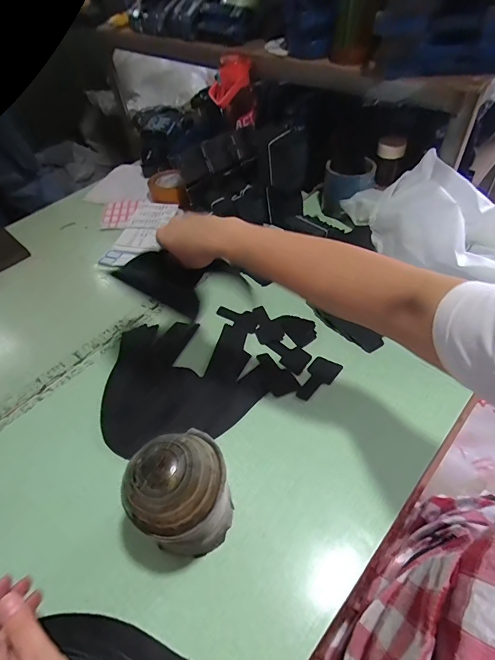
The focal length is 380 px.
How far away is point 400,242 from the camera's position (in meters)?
0.715

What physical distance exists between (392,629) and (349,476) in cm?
19.0

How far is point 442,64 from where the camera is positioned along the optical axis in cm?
66.2

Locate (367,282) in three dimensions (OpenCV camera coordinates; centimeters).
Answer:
(11.7, -4.7, 37.2)

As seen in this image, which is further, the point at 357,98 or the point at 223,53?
the point at 223,53

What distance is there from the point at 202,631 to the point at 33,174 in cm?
140.9

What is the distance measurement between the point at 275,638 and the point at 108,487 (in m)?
0.277

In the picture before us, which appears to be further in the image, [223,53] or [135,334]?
[223,53]

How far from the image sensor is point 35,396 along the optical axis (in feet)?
2.049

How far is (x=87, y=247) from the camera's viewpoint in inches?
34.13

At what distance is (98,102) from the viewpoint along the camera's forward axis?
167.1 cm

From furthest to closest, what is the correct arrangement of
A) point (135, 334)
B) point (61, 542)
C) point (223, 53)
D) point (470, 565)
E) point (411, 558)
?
point (223, 53)
point (135, 334)
point (61, 542)
point (411, 558)
point (470, 565)

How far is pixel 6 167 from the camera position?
1.202 metres

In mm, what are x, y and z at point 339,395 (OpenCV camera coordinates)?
(141, 100, 583)

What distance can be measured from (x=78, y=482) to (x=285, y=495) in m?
0.291

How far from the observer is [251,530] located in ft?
1.562

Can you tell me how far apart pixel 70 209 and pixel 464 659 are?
108.3 cm

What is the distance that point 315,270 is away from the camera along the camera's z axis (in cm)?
39.0

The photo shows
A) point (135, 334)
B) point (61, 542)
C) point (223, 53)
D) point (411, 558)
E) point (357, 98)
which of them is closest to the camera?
point (411, 558)

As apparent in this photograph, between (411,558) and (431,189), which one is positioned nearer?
(411,558)

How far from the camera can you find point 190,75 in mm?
1495

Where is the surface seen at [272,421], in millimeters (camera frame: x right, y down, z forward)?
(36, 133, 556)

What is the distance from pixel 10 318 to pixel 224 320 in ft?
1.372
